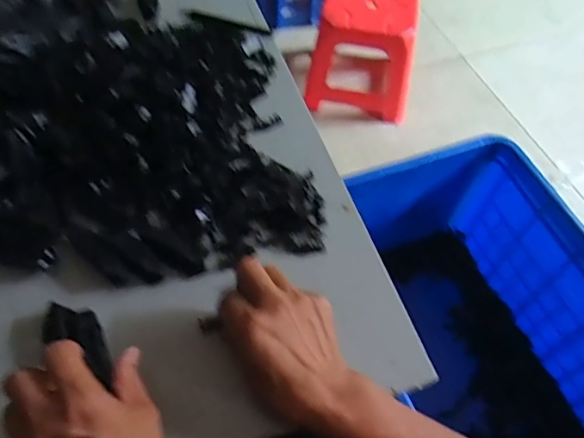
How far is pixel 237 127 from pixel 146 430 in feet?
1.040

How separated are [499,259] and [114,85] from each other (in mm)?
792

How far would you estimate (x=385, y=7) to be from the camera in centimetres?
123.3

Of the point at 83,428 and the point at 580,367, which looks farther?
the point at 580,367

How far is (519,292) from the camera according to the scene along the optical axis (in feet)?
3.129

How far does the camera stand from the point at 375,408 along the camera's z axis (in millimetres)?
343

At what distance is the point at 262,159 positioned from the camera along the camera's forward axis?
50.5cm

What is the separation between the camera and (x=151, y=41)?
1.798 feet

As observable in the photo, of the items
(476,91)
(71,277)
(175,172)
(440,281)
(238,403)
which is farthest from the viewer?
(476,91)

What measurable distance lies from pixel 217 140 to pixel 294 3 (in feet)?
3.914

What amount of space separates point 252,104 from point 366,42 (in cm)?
76.4

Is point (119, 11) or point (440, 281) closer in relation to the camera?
point (119, 11)

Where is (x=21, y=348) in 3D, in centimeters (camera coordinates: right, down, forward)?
(-21.2, 10.2, 39.0)

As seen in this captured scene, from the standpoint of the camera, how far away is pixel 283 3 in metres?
1.511

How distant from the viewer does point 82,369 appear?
12.09 inches

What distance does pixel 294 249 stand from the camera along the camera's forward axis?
0.452 metres

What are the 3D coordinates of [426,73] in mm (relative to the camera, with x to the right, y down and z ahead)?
(422, -454, 1556)

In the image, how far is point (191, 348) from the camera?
1.314 feet

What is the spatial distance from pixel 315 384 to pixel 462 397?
73.4cm

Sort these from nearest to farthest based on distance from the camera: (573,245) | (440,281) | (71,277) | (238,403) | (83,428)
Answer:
(83,428)
(238,403)
(71,277)
(573,245)
(440,281)

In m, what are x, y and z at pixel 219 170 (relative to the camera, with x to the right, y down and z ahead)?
(-0.071, -0.047, 0.484)

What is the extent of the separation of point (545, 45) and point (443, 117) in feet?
1.713

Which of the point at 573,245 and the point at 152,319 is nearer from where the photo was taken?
the point at 152,319
